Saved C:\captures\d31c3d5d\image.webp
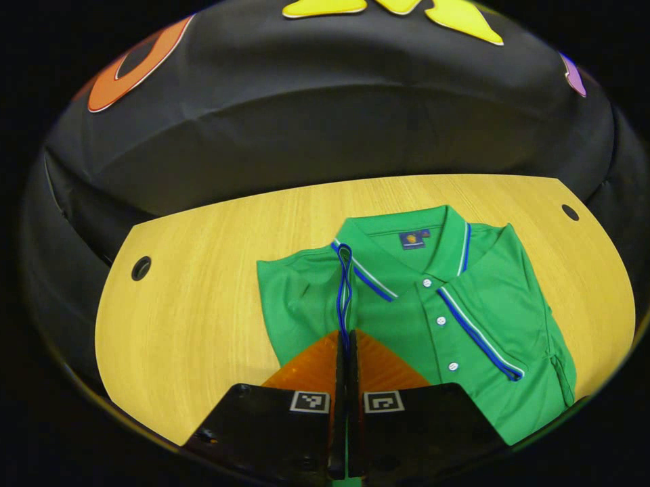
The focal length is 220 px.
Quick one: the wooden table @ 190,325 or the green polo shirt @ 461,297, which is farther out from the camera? The wooden table
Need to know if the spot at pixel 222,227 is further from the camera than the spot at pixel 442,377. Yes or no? Yes
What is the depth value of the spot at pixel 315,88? 21.5 centimetres
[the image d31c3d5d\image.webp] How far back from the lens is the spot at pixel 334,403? 6.3 centimetres
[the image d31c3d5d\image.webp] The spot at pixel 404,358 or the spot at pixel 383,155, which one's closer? The spot at pixel 404,358
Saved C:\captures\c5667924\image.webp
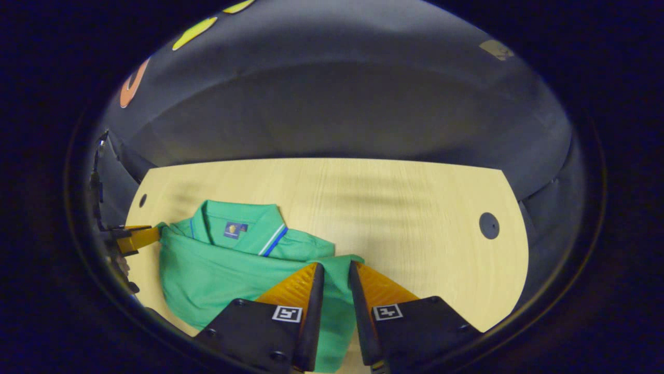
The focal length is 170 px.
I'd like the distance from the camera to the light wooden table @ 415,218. 22.0 centimetres
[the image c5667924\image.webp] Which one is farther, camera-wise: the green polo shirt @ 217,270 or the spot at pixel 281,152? The spot at pixel 281,152
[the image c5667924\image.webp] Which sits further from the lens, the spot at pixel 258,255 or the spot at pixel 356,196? The spot at pixel 356,196
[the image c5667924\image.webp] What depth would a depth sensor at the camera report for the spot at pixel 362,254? 19.4 centimetres
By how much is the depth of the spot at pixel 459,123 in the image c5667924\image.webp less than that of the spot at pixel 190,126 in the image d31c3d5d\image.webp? 4.2 centimetres
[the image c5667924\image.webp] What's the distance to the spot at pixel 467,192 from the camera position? 23.9 centimetres
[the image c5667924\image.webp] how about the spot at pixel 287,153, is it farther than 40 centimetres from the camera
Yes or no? No
